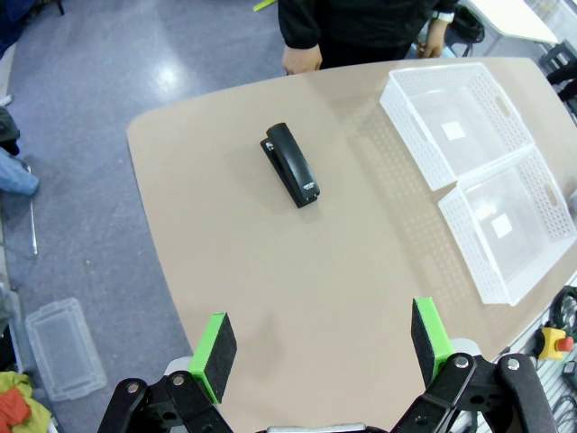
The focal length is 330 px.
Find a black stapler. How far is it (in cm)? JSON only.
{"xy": [283, 152], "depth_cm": 43.6}
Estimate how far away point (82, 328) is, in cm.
112.1
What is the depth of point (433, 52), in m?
0.772
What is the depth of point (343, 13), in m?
0.601
